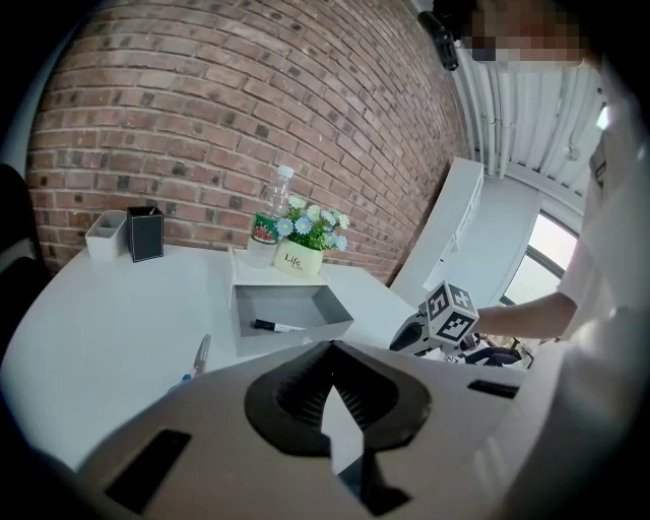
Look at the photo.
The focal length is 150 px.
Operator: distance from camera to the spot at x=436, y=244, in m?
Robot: I'd estimate 1.084 metres.
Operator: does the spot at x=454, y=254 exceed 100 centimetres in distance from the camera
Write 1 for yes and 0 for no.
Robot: 1
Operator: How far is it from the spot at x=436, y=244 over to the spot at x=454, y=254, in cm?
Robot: Best guess: 99.5 centimetres.
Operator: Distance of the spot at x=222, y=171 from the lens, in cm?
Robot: 35.9 centimetres or so.
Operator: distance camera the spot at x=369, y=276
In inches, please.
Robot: 33.6 inches from the camera.
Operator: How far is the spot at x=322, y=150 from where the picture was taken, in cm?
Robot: Roughly 49.2 centimetres.
